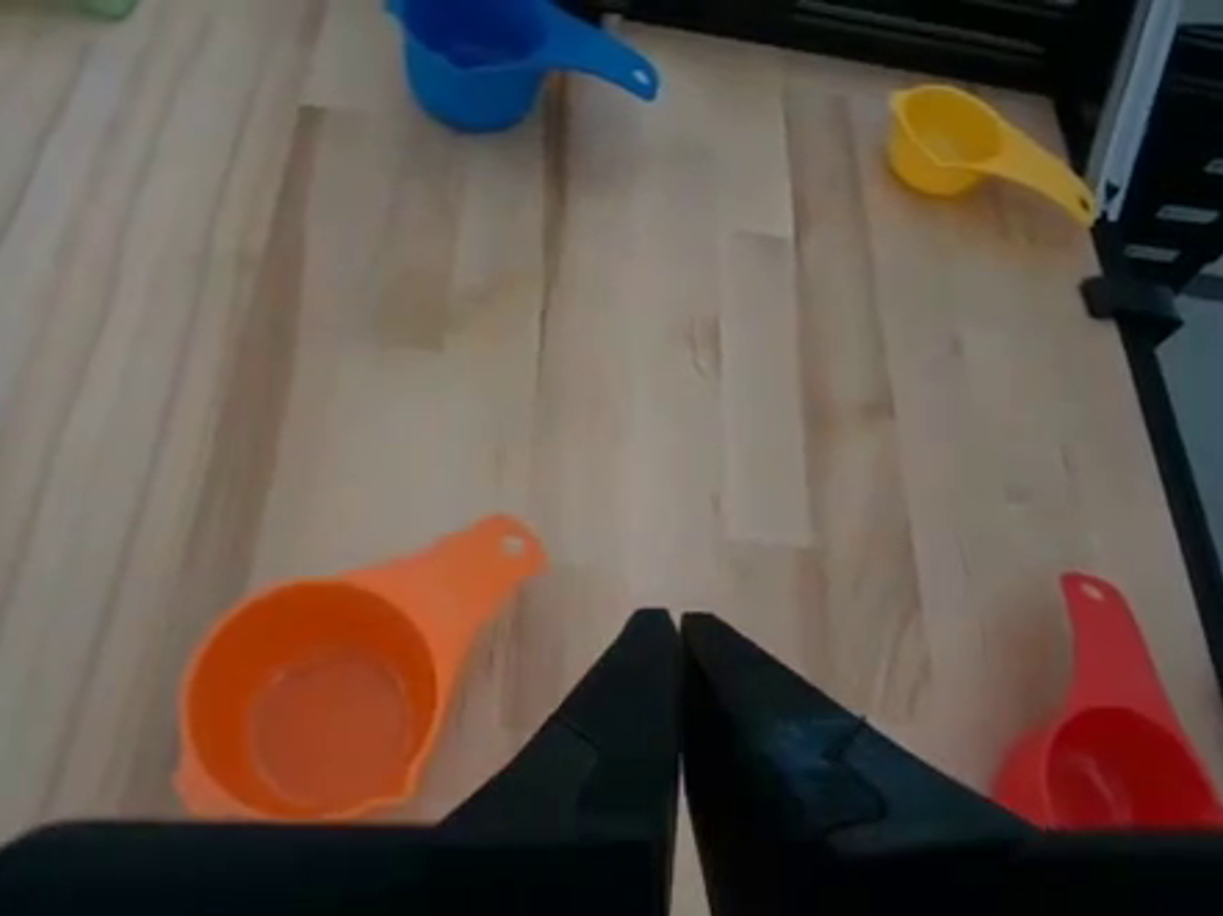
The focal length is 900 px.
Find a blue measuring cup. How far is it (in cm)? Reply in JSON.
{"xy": [471, 70], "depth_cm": 45.3}
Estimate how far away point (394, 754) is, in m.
0.343
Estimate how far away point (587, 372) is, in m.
0.439
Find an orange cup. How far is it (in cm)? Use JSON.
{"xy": [330, 662], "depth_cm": 35.4}
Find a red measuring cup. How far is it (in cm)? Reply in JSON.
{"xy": [1105, 773], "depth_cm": 37.7}
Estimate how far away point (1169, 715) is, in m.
0.359
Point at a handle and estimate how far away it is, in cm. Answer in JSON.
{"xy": [1025, 164], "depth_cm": 52.1}
